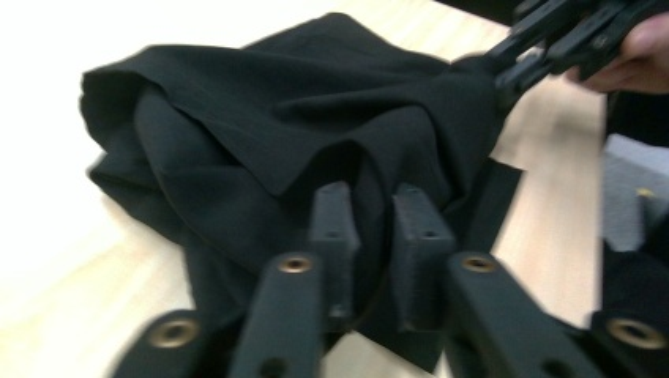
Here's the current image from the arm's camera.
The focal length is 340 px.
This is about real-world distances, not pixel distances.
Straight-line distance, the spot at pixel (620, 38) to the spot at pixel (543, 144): 11.7cm.
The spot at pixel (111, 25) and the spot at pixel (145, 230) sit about 26.4cm from each other.
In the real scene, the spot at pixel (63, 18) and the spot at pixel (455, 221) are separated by 42.0cm, point to point.
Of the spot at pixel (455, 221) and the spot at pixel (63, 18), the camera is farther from the spot at pixel (63, 18).
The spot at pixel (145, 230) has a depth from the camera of 20.5cm.
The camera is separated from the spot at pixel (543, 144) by 32.2cm.
